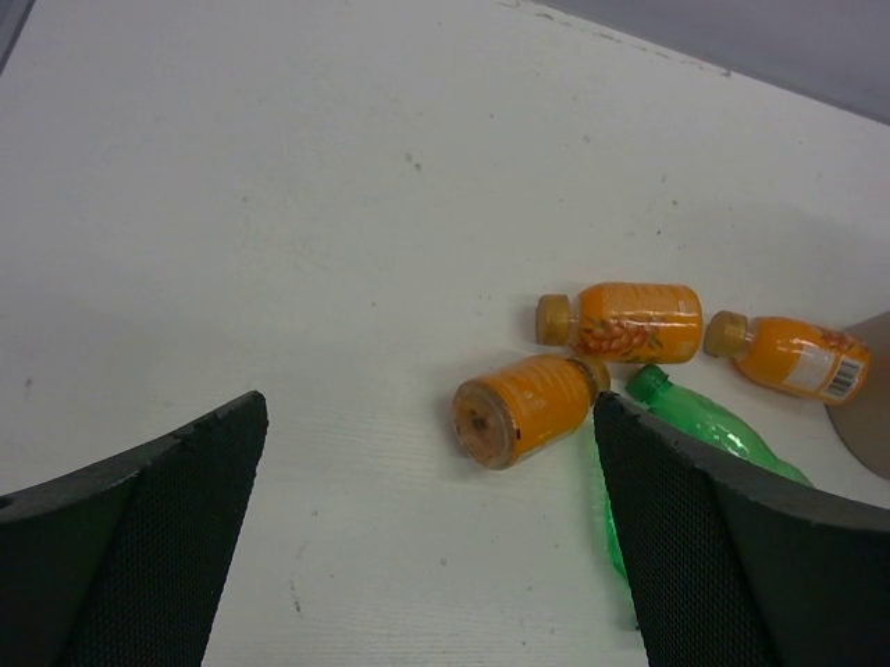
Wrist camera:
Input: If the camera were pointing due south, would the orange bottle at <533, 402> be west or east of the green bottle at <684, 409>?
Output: East
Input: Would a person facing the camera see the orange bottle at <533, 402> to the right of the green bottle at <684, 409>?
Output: Yes
